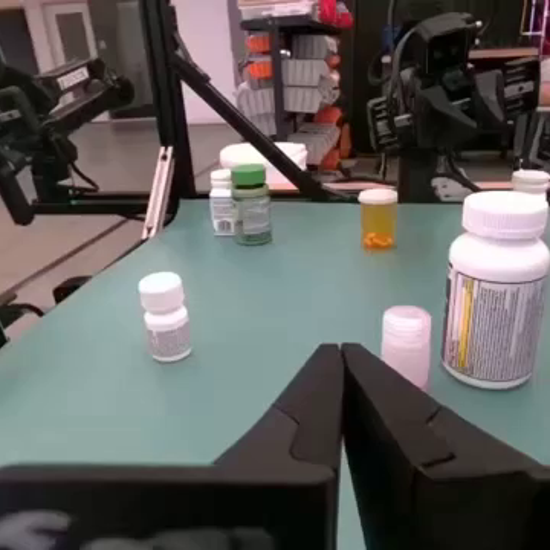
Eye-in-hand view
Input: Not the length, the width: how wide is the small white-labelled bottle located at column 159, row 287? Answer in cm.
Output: About 3.4 centimetres.
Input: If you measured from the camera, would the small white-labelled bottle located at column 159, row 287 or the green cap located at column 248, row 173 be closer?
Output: The small white-labelled bottle.
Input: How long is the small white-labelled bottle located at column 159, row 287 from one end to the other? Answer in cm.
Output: About 7.3 centimetres.
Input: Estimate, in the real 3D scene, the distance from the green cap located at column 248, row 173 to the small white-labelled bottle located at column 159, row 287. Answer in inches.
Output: About 10.4 inches.
